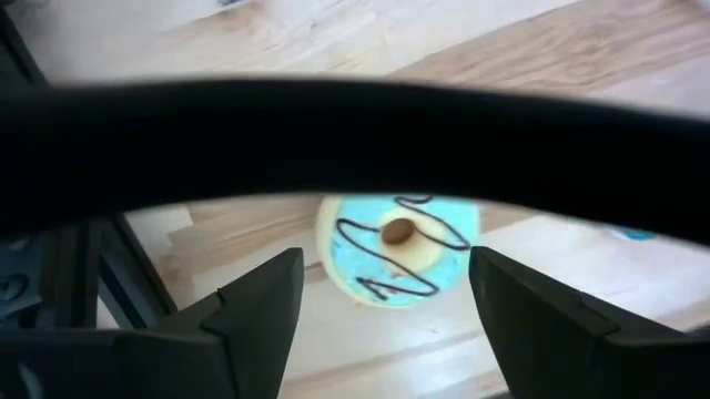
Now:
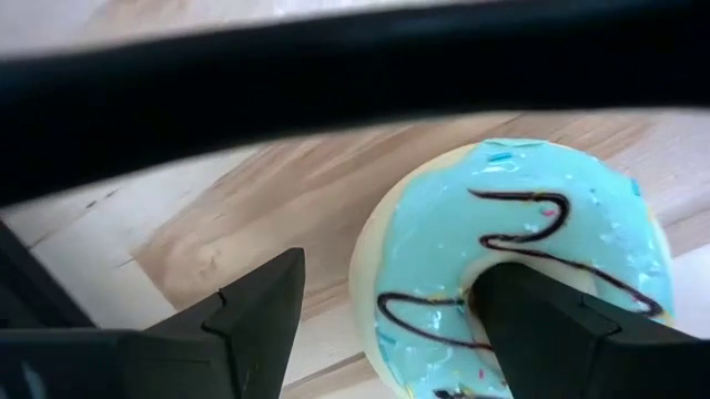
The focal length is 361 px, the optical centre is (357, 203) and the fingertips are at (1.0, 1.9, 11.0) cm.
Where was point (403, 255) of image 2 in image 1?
[354, 202]
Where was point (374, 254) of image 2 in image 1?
[336, 201]
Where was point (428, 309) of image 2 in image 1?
[361, 232]
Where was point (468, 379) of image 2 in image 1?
[375, 273]
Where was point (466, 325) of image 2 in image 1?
[378, 244]
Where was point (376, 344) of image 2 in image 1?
[330, 247]
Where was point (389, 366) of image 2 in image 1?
[334, 260]
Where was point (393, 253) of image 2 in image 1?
[348, 201]
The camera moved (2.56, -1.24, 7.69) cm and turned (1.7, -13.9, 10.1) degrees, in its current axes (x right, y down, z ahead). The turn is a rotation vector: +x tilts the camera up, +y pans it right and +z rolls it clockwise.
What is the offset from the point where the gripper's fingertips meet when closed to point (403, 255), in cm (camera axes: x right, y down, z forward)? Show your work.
Same point in image 1: (354, 202)
Lens distortion: small
Without the rotation = (354, 202) rotated by (-1.7, 13.9, -10.1) degrees = (444, 206)
Shift in y = 206 - 255 = -49 px
Pixels from centre = 206 - 203 = 3 px
Depth = (focal length × move down - pixels from centre × move ahead) / shift = (361 × (-1.24) - 3 × 7.69) / (-49) = (-447.64 - 23.07) / (-49) = -470.71 / (-49) = 9.6 cm
Right of the camera = (x - centre x) × depth / focal length = (403 - 357) × 9.6 / 361 = 1.2 cm
Down from the camera = (y - centre y) × depth / focal length = (255 - 203) × 9.6 / 361 = 1.4 cm
From the fingertips = (right, down, depth) - fingertips = (1.2, 1.4, 9.6) - (1.0, 1.9, 11.0) = (0.2, -0.5, -1.4) cm
Would closing now pinch that exact spot? yes
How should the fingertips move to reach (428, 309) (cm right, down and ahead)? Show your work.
Same point in image 1: (361, 232)
Lens distortion: small
Without the rotation = (361, 232) rotated by (-1.7, 13.9, -10.1) degrees = (457, 235)
Shift in y = 235 - 309 = -74 px
Pixels from centre = 235 - 203 = 32 px
Depth = (focal length × move down - pixels from centre × move ahead) / shift = (361 × (-1.24) - 32 × 7.69) / (-74) = (-447.64 - 246.08) / (-74) = -693.72 / (-74) = 9.4 cm
Right of the camera = (x - centre x) × depth / focal length = (428 - 357) × 9.4 / 361 = 1.8 cm
Down from the camera = (y - centre y) × depth / focal length = (309 - 203) × 9.4 / 361 = 2.8 cm
From the fingertips = (right, down, depth) - fingertips = (1.8, 2.8, 9.4) - (1.0, 1.9, 11.0) = (0.8, 0.9, -1.6) cm
Would closing now pinch that exact spot? yes
